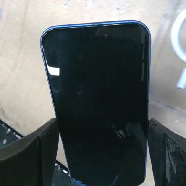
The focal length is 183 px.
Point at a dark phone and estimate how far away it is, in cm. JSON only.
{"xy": [101, 101], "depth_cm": 13.3}
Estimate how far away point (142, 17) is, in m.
0.175
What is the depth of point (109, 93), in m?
0.130
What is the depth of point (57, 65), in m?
0.124
